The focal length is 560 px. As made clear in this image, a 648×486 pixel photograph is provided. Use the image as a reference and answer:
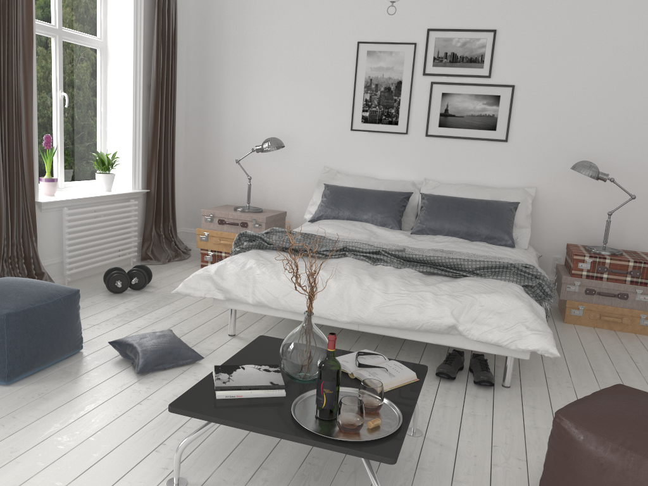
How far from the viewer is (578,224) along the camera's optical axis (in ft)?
16.0

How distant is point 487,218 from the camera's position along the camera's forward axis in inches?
177

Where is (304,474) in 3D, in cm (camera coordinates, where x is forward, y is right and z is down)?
(216, -8, 89)

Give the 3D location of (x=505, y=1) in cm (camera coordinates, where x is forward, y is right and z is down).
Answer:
(479, 155, -206)

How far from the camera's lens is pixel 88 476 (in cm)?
205

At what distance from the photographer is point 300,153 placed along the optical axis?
18.2 ft

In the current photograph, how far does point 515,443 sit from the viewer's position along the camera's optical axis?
2.50 meters

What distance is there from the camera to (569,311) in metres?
4.34

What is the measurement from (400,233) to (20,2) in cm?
313

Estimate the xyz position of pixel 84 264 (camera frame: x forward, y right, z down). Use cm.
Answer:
(466, -199, 18)

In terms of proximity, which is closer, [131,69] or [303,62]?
[131,69]

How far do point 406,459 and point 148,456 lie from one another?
104 centimetres

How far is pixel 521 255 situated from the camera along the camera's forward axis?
13.8 ft

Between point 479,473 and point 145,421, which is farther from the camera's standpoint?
point 145,421

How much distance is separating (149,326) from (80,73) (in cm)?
256

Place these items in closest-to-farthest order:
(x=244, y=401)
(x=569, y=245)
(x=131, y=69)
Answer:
(x=244, y=401) < (x=569, y=245) < (x=131, y=69)

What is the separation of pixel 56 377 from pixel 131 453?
0.86 metres

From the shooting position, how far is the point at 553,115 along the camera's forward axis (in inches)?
189

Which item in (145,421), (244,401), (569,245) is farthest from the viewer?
(569,245)

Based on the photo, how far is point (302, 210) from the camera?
562cm

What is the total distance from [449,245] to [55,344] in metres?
2.64

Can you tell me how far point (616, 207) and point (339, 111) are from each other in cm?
255

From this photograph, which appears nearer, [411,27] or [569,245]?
[569,245]
